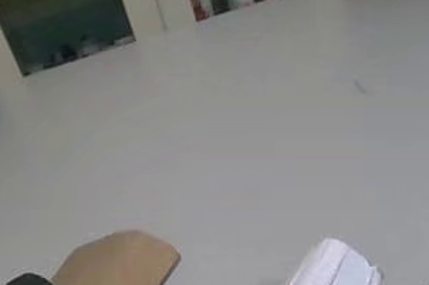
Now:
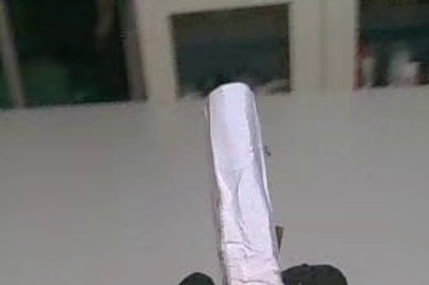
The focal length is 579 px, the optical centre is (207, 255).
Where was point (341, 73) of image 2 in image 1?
[179, 12]
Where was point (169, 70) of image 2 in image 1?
[7, 53]
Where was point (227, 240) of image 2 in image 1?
moved
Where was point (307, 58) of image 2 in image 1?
[143, 7]
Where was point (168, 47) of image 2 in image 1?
out of view
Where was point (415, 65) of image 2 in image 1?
out of view
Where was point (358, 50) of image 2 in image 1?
out of view
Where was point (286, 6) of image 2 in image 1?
out of view
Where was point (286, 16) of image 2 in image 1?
out of view
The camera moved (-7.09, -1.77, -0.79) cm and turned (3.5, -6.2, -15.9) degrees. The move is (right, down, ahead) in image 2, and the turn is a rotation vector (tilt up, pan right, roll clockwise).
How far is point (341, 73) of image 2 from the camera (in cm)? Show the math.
Match in image 1: (179, 12)
Lens distortion: small
Without the rotation = (179, 12) rotated by (-3.5, 6.2, 15.9) degrees = (303, 61)
Disparity in x = 303 - 341 = -38 px
Pixels from centre = 303 - 207 = 96 px
Depth = (focal length × move right - pixels from centre × move ahead) / disparity = (579 × (-7.09) - 96 × (-0.79)) / (-38) = (-4105.11 - (-75.84)) / (-38) = -4029.27 / (-38) = 106.0 cm
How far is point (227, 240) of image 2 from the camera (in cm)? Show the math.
Match in image 1: it moved, so can't triangulate
Estimated depth ≈ 9.8 cm
